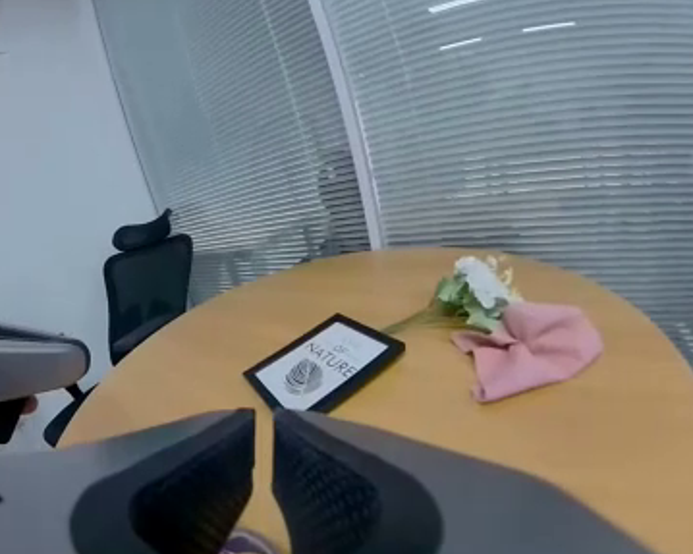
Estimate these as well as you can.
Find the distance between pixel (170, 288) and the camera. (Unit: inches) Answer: Measured from the camera, pixel (170, 288) is 40.8 inches away.
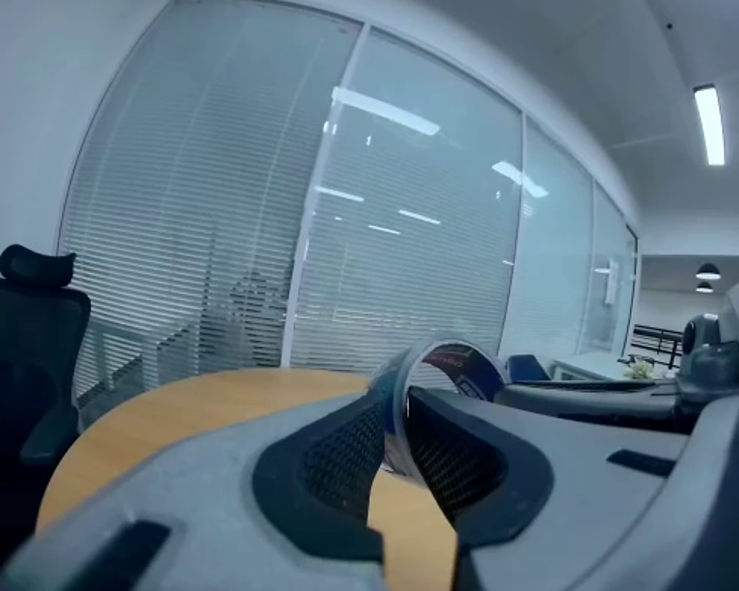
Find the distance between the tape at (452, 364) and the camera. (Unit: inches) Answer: Measured from the camera, the tape at (452, 364) is 5.7 inches away.
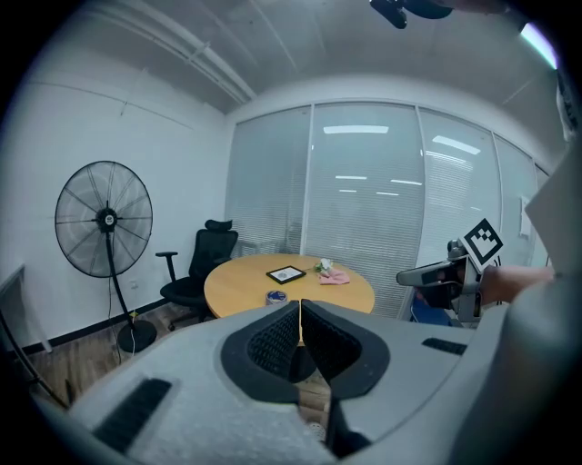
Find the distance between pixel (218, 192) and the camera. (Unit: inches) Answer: Measured from the camera, pixel (218, 192) is 65.5 inches away.
